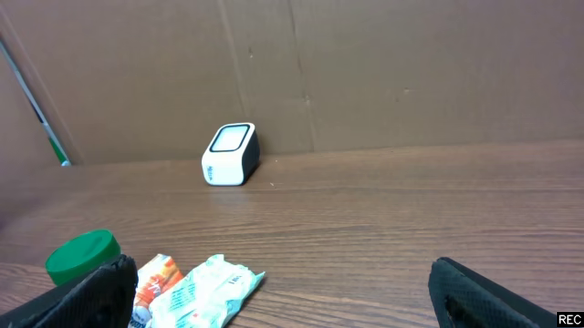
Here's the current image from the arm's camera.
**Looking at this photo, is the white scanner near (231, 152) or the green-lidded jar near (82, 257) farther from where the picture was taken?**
the white scanner

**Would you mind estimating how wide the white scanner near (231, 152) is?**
about 11 cm

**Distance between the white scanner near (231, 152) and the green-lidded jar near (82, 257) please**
about 31 cm

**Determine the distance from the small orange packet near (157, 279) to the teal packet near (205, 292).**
about 5 cm

